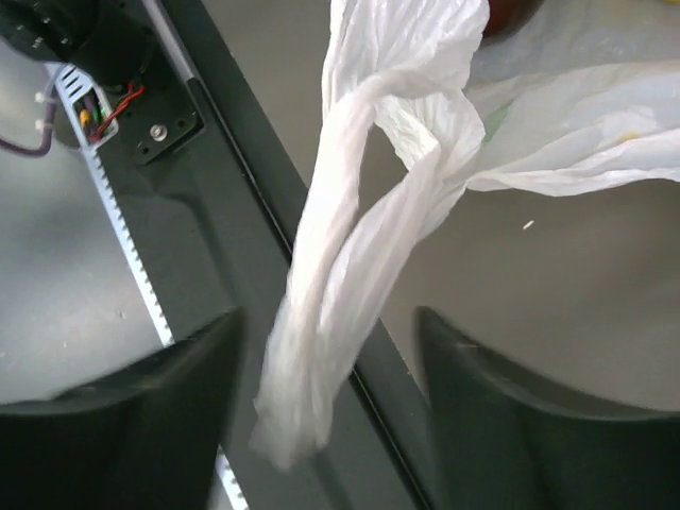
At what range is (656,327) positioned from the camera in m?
0.250

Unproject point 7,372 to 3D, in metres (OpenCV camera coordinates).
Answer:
(-0.307, 0.105, 0.380)

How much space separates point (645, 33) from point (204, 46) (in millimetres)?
336

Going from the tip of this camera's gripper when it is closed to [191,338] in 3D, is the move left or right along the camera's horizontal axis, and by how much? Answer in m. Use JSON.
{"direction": "left", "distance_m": 0.035}

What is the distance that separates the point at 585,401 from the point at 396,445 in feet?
0.795

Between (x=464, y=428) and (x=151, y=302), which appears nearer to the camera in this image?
(x=464, y=428)

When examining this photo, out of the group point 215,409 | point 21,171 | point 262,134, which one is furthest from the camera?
point 21,171

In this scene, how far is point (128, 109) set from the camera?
36.7 centimetres

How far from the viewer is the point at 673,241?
0.824ft

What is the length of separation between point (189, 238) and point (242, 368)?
0.115 meters

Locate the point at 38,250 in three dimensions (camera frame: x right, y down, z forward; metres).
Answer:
(-0.284, -0.008, 0.388)

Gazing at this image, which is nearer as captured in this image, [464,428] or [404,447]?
[464,428]

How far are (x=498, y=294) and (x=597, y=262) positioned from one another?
2.49 inches

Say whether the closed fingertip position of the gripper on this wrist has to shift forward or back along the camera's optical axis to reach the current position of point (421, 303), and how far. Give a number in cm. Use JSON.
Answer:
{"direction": "forward", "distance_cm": 14.3}

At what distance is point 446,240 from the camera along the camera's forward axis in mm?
290

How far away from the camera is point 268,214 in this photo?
13.13 inches

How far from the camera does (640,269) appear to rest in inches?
10.04

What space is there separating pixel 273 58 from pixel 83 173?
20.7 centimetres

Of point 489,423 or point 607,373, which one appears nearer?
point 489,423

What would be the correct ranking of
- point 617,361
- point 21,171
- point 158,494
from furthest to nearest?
point 21,171
point 617,361
point 158,494

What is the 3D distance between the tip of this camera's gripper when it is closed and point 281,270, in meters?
0.176

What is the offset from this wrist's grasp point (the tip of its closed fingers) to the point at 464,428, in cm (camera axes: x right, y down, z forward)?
(3.2, 1.8, -5.6)

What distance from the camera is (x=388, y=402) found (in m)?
0.294

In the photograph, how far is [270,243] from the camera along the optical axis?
325 mm

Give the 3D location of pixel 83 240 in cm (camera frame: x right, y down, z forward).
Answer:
(-23.3, -1.6, 37.4)

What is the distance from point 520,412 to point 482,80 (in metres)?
0.282

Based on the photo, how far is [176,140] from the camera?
0.350 m
